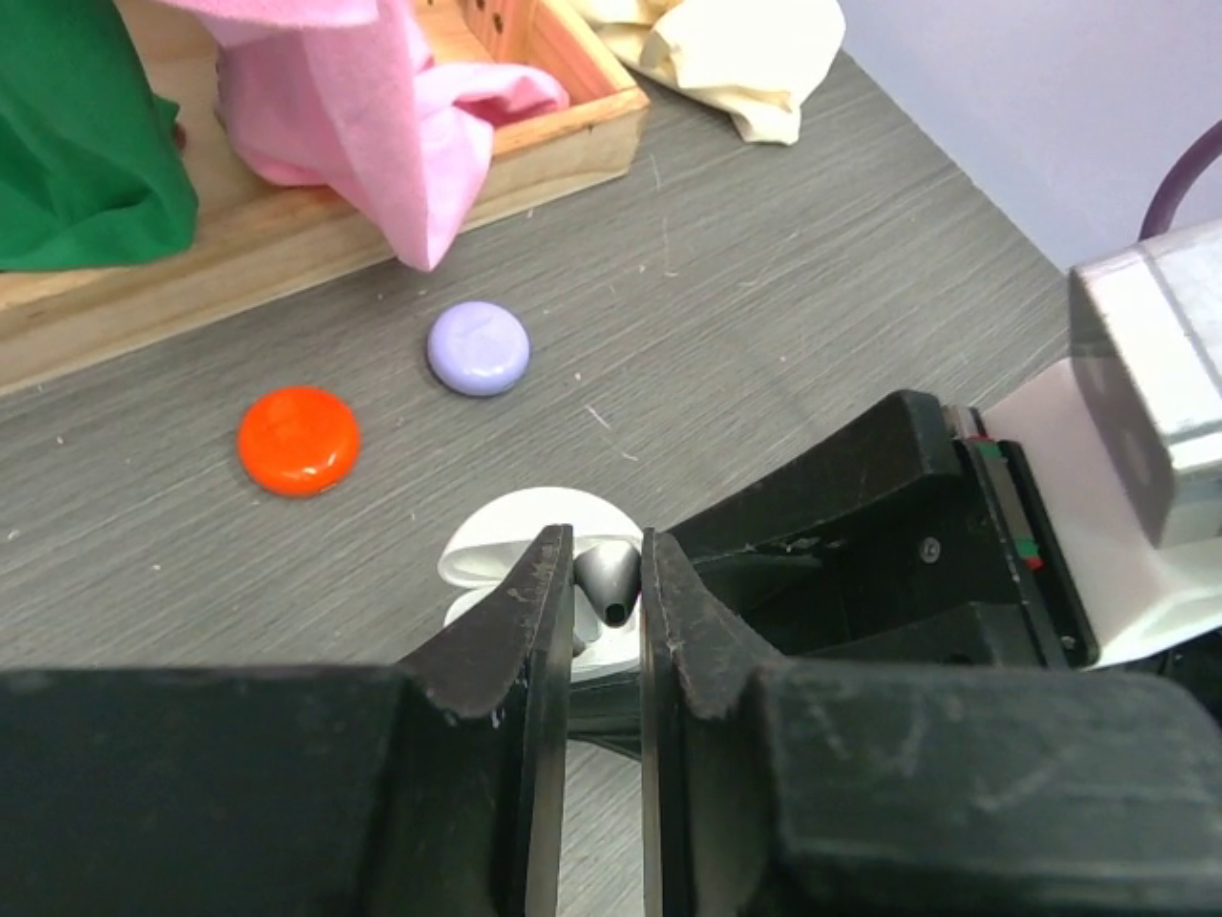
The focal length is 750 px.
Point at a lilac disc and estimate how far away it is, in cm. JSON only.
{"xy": [478, 339], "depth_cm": 35.7}
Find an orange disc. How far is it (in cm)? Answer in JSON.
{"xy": [298, 434], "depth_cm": 31.5}
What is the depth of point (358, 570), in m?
0.317
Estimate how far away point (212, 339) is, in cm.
34.4
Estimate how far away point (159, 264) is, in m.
0.301
